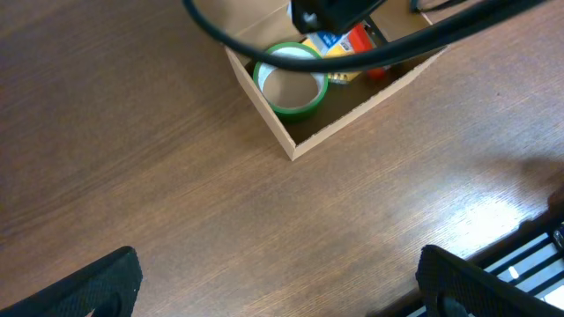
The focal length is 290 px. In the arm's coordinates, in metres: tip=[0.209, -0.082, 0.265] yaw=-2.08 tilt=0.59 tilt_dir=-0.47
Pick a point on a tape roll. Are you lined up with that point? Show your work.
Tape roll: pixel (293, 49)
Going straight down, the gripper lands at: (288, 214)
Offset right in the picture ≈ 0.007 m
Offset up in the picture ≈ 0.200 m
Picture right, in the arm's axes = (cos(yaw), sin(yaw)) = (cos(-2.08), sin(-2.08)) = (-0.487, -0.873)
Picture up, in the arm's axes = (-sin(yaw), cos(yaw)) = (0.873, -0.487)
Move = offset right · picture right + offset up · picture up = 0.007 · (-0.487, -0.873) + 0.200 · (0.873, -0.487) = (0.171, -0.104) m
Target = tip + move = (0.209, -0.082) + (0.171, -0.104) = (0.380, -0.186) m
Length of the move = √(0.171² + (-0.104)²) = 0.200 m
Lined up (within 0.02 m)? 0.200 ≥ 0.02, so no
